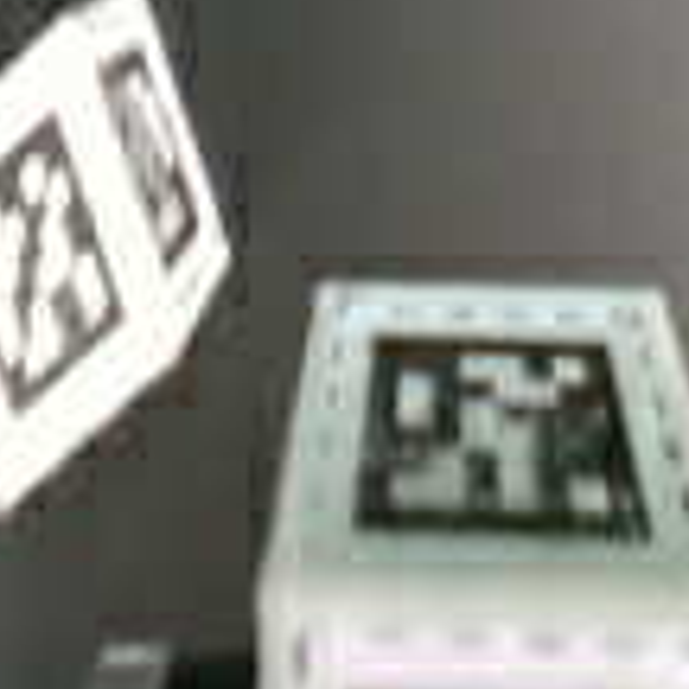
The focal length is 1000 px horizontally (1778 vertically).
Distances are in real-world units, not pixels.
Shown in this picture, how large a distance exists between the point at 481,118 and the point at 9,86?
7.3 cm

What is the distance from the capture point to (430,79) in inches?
6.51

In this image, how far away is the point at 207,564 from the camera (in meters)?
0.185

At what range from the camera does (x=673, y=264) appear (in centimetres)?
16.6

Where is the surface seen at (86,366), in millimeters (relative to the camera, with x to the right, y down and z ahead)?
(-37, 2, 148)

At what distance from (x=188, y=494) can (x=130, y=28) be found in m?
0.049

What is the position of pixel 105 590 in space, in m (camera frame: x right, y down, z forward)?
(-0.043, 0.025, 0.188)

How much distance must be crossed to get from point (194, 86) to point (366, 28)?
0.098 feet

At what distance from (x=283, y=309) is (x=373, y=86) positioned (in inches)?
1.06

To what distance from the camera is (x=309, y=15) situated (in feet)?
0.545

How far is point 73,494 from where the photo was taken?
7.29 inches

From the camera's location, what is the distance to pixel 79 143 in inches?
5.61

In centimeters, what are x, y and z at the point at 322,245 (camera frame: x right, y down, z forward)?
(-0.4, -1.0, 17.2)

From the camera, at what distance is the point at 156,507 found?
18.4cm

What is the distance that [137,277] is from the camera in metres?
0.145

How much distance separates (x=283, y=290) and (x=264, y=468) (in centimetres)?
1.9

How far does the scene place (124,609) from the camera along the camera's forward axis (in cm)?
18.8
